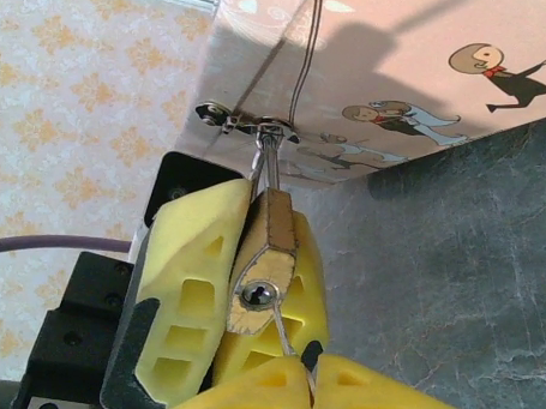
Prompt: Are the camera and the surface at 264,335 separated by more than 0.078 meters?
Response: yes

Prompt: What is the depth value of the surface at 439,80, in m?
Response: The surface at 439,80 sits about 0.108 meters away.

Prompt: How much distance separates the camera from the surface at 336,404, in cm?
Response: It's roughly 7.0 centimeters from the lens.

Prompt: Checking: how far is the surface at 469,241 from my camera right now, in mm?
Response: Approximately 169 millimeters.

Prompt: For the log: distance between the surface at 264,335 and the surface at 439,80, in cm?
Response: About 8.2 centimeters.

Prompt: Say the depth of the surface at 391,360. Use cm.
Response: Roughly 21.3 centimeters.

